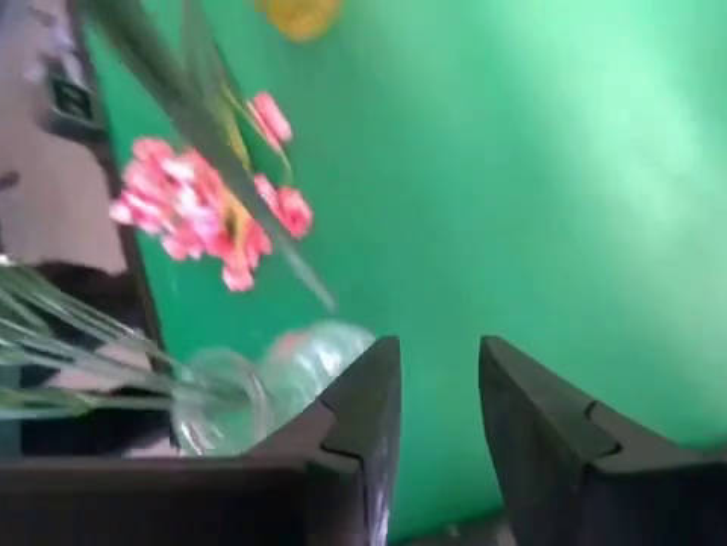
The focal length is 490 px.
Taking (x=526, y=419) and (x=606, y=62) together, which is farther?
(x=606, y=62)

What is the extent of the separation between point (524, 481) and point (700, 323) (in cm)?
21.5

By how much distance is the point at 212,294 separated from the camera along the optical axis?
0.378m

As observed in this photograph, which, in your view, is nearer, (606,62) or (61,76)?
(606,62)

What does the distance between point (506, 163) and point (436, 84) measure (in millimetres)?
75

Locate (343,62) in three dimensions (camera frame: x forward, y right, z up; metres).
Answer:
(0.353, -0.014, 0.151)

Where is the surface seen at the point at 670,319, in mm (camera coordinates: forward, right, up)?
(240, 158, -24)

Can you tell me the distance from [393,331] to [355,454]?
25.0cm

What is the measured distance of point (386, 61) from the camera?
0.337m

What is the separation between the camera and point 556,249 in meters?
0.270

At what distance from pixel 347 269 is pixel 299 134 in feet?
0.363

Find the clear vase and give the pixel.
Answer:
[300, 364]

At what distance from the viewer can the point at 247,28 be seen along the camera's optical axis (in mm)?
397

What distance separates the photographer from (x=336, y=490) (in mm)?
47

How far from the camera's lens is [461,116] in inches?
12.11

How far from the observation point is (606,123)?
26.8cm

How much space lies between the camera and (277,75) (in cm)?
37.8

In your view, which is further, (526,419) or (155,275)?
(155,275)
